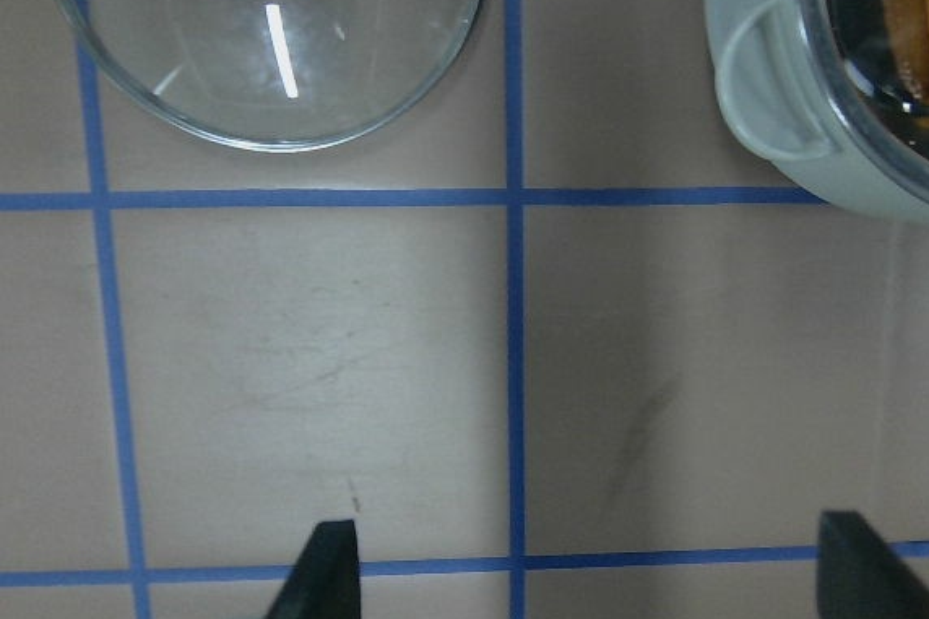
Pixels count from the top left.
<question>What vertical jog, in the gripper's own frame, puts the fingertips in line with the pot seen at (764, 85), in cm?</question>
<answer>Shift 12.0 cm up.</answer>
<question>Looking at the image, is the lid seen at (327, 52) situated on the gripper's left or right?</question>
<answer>Left, as far as I can tell.</answer>
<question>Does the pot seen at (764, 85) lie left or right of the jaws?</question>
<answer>Right!</answer>
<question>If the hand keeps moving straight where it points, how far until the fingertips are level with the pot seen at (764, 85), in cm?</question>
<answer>19.8 cm ahead.</answer>
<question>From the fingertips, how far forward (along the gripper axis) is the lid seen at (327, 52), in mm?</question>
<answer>Something like 285 mm.</answer>
